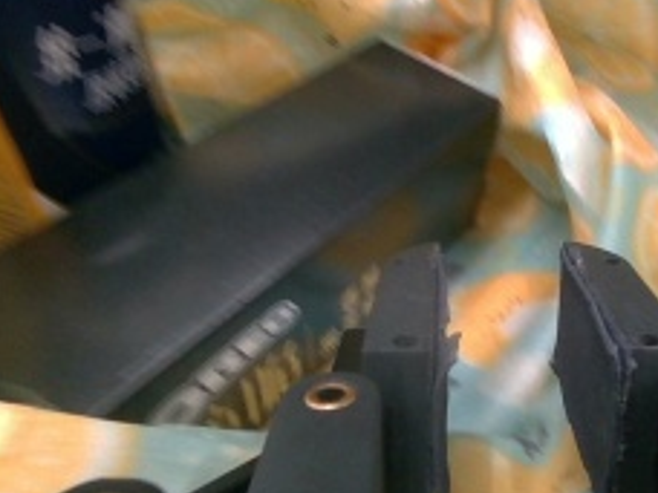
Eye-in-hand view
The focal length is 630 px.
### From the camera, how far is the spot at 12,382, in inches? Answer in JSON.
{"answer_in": 4.9}

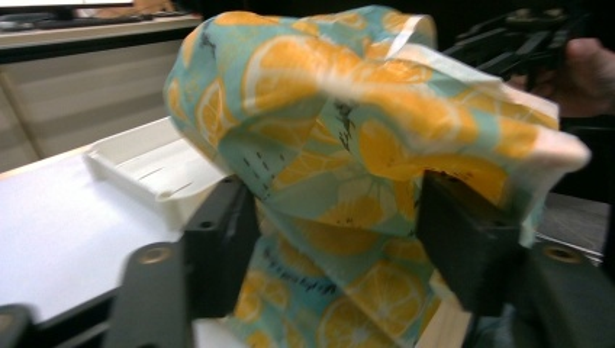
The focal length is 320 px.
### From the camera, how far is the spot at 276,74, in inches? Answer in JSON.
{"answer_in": 3.3}

